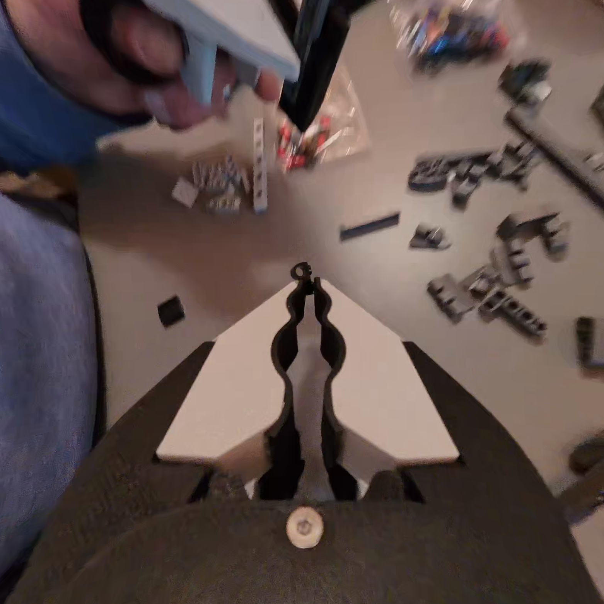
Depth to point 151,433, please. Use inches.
Approximately 2.7 inches.
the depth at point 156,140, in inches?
Approximately 11.6 inches.
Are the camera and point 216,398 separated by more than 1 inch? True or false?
True.
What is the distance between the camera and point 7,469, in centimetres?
Approximately 15.7 centimetres.
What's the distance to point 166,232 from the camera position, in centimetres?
Approximately 25.3 centimetres.
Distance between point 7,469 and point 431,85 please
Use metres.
Approximately 0.357 metres.
